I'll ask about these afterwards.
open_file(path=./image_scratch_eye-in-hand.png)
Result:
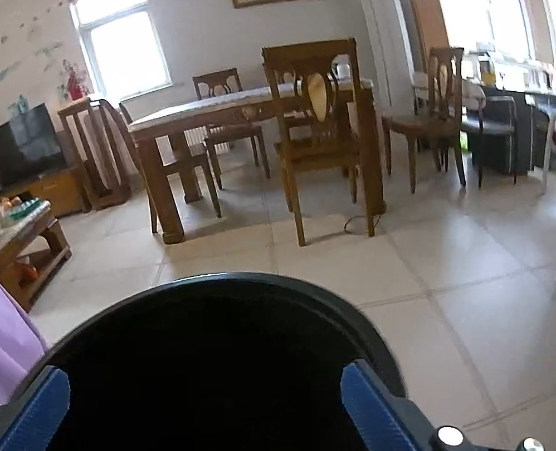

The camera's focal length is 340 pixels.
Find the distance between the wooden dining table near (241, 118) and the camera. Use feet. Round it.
6 ft.
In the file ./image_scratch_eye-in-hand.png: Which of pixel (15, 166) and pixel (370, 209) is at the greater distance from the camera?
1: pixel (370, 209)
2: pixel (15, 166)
2: pixel (15, 166)
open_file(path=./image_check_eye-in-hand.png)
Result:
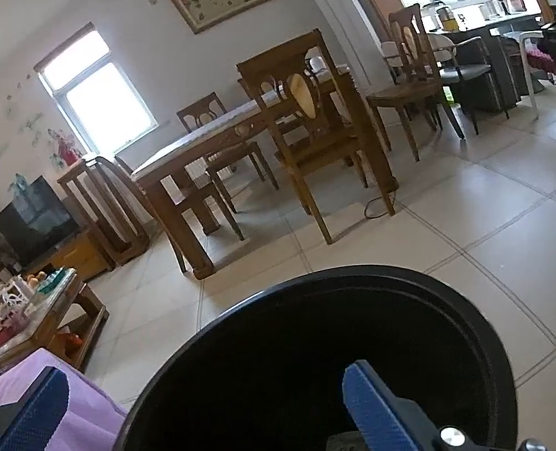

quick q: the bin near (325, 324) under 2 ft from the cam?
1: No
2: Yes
2: Yes
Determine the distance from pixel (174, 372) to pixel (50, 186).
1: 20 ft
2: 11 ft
2: 11 ft
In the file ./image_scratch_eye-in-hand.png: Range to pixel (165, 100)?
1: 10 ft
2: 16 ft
1: 10 ft
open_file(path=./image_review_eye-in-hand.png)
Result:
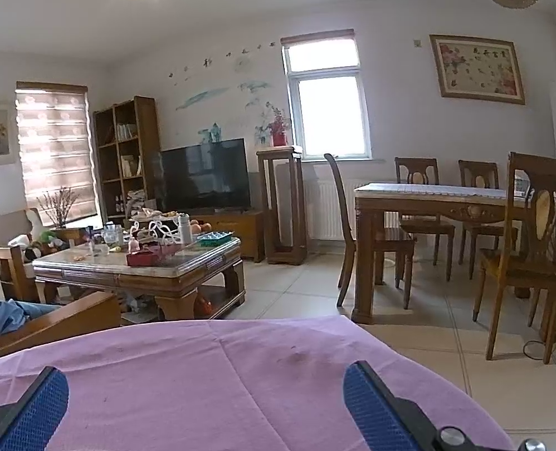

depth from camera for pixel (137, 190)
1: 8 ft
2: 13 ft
2: 13 ft
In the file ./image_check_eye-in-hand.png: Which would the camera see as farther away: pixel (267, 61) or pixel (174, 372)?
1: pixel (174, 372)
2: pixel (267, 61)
2: pixel (267, 61)
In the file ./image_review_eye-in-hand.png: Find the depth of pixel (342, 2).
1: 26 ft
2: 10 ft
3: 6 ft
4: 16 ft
2: 10 ft
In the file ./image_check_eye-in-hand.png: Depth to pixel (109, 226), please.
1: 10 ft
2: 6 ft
1: 10 ft
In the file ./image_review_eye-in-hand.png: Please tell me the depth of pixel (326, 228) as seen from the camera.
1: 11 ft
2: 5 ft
1: 11 ft
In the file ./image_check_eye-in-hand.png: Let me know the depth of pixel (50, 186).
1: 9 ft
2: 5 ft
1: 9 ft
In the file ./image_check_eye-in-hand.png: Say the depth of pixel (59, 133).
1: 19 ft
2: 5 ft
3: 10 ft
3: 10 ft
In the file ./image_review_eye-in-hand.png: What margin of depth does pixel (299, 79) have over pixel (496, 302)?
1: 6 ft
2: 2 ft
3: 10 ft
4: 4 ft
1: 6 ft
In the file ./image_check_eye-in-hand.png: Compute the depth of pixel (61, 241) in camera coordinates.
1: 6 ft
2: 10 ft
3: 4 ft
2: 10 ft
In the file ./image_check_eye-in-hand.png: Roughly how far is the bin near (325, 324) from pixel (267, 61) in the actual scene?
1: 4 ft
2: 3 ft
1: 4 ft
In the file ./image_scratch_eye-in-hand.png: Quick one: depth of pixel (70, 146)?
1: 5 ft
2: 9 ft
2: 9 ft
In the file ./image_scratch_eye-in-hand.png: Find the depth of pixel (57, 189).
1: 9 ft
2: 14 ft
1: 9 ft
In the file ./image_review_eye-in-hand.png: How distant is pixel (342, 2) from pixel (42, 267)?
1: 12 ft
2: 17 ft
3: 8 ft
1: 12 ft
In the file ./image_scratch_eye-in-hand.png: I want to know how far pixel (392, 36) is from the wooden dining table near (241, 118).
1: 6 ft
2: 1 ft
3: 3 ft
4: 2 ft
1: 6 ft
